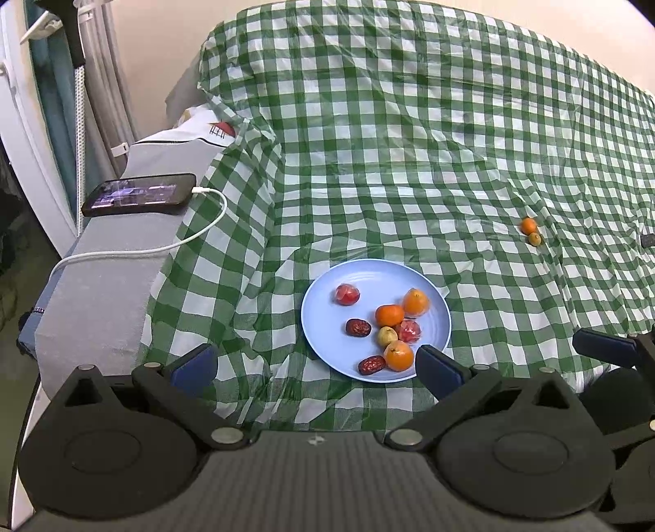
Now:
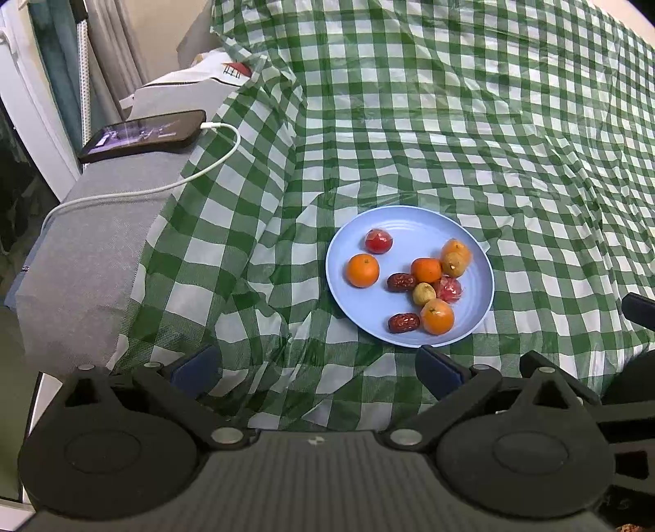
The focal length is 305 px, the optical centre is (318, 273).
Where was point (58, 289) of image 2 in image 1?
[74, 332]
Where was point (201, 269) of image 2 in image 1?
[196, 318]
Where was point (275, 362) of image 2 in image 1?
[259, 397]
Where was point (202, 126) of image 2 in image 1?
[193, 190]
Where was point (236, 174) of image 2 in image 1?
[222, 234]
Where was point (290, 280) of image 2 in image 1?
[271, 327]
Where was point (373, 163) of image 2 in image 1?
[344, 218]
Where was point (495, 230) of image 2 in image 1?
[454, 275]
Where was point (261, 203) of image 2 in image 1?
[244, 260]
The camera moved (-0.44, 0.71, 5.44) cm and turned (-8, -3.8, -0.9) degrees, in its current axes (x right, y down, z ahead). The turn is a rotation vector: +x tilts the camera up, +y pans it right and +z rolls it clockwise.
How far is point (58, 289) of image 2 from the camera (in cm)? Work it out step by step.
In image 1: (74, 332)
Lens distortion: too large to triangulate
Depth by eye: about 17.6 cm
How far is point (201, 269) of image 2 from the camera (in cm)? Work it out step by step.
In image 1: (196, 318)
Lens distortion: too large to triangulate
Depth by eye: about 24.5 cm
